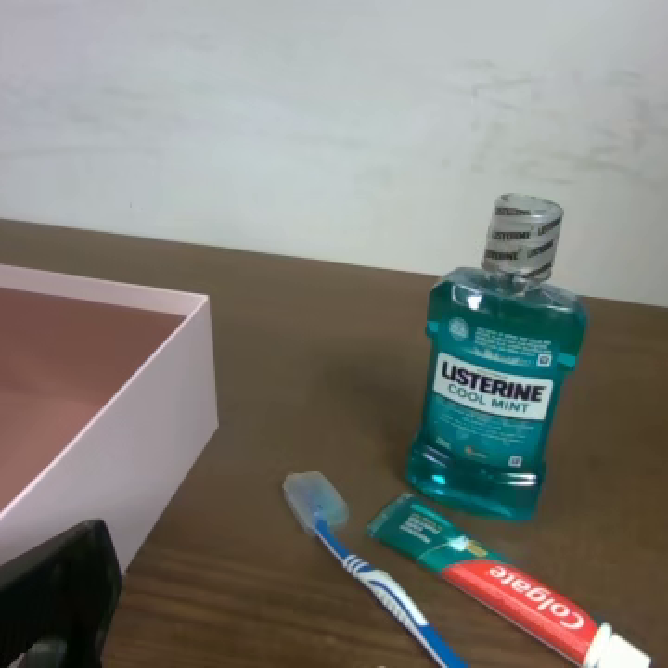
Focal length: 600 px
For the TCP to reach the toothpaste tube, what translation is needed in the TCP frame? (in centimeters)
5.3 to the right / 15.3 down / 12.1 forward
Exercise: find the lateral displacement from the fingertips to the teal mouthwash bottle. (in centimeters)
4.4 to the right
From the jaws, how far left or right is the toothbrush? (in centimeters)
5.4 to the left
